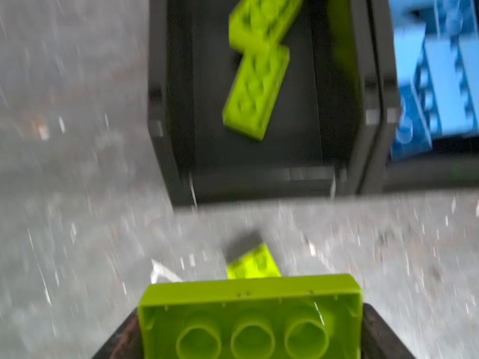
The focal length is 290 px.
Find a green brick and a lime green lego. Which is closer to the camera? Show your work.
Green brick: at (251, 100), depth ≈ 21.0 cm
Lime green lego: at (243, 338), depth ≈ 8.2 cm
Depths: 8.2 < 21.0
Closer to the camera: lime green lego
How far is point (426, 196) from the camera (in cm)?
22.7
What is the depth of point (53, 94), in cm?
22.8
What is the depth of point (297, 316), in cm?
8.0
